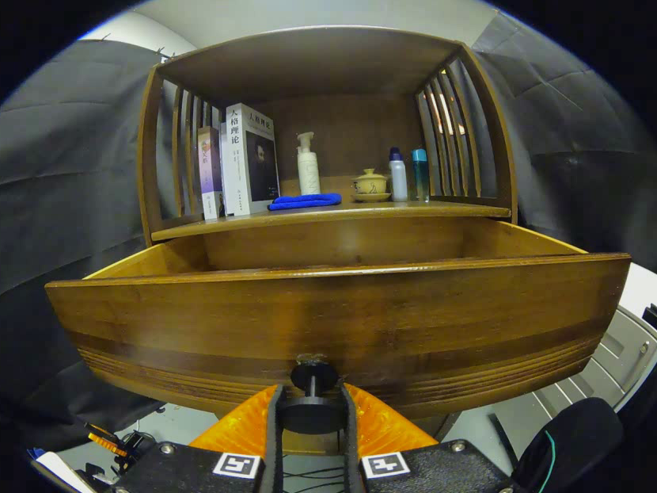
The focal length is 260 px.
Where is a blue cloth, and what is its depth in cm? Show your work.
Position in the image: (305, 201)
Endpoints: (269, 204), (341, 198)
Span in pixels = √((341 - 269)² + (204 - 198)²) = 72 px
Physical span ≈ 14.6 cm
Distance from the camera = focal length · physical span / span in pixels = 260 · 14.6 / 72 = 52.7 cm
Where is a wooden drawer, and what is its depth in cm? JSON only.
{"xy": [336, 327], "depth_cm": 14.2}
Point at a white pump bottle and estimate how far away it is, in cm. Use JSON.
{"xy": [308, 166], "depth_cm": 50.5}
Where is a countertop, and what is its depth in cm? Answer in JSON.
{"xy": [423, 210], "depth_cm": 28.9}
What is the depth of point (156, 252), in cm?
31.9
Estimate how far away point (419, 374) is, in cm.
15.1
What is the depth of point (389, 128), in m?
0.542
